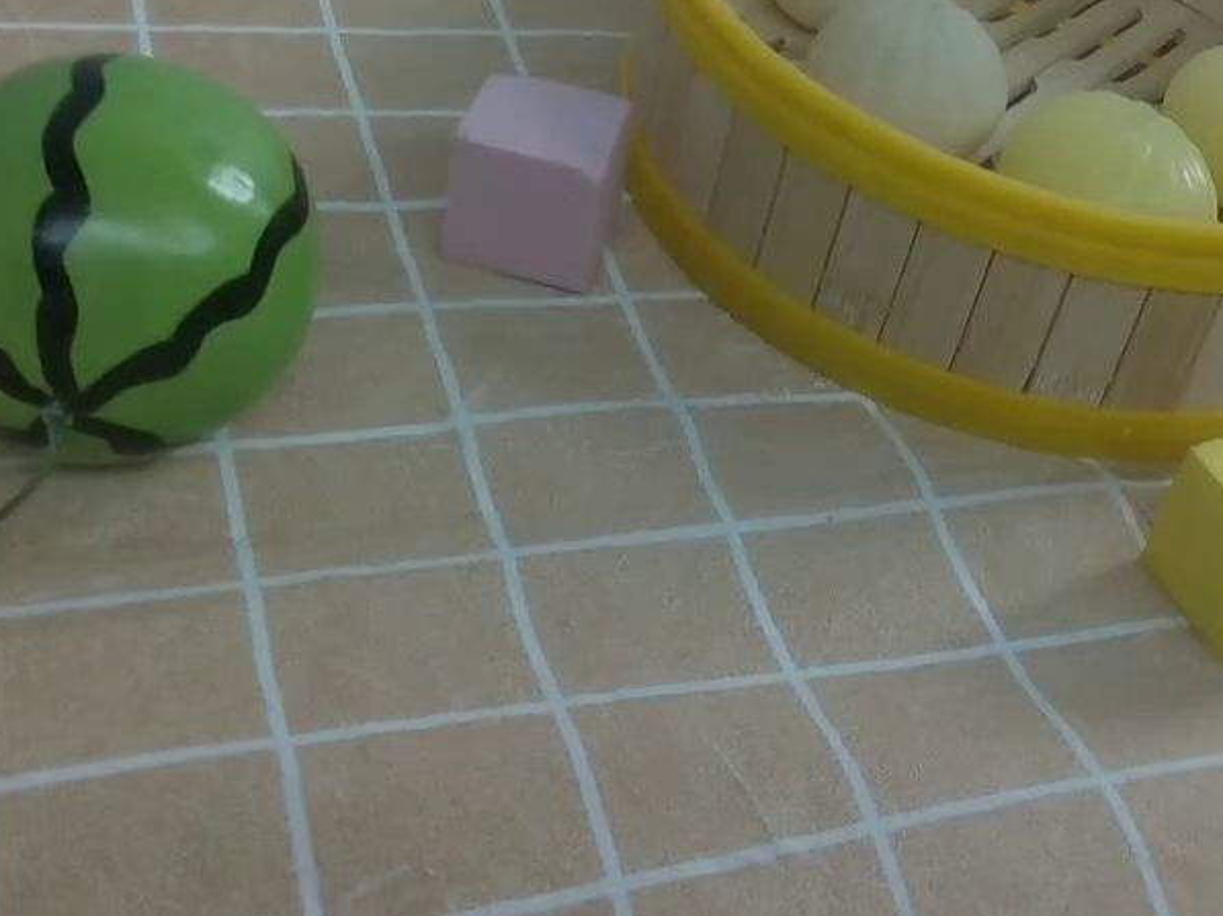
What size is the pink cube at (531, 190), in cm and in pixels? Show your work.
Actual size ≈ 4.7 cm
Opposite edges: (510, 276), (558, 83)
Apparent size = √((558 - 510)² + (276 - 83)²) = 199 px
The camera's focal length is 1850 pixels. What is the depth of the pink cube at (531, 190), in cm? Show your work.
Distance from the camera = focal length · actual size / apparent size = 1850 · 4.7 / 199 = 43.7 cm
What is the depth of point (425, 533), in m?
0.37
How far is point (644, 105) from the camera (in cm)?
46.8
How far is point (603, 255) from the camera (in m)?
0.44
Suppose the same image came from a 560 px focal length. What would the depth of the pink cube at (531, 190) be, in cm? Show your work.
Distance from the camera = focal length · actual size / apparent size = 560 · 4.7 / 199 = 13.2 cm
